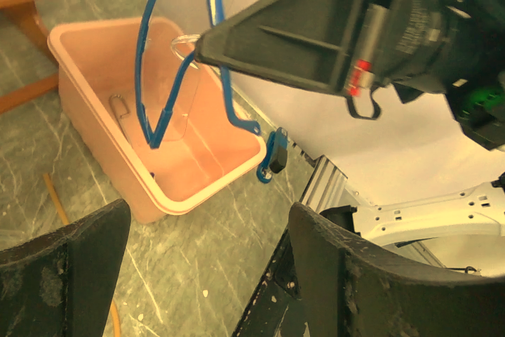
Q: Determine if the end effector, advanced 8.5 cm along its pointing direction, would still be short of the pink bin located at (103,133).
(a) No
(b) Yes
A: b
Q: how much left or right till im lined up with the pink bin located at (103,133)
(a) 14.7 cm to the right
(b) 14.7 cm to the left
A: b
